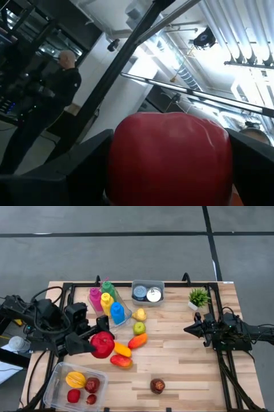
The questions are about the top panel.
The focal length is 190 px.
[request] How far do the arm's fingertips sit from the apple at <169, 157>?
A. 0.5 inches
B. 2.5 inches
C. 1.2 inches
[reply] C. 1.2 inches
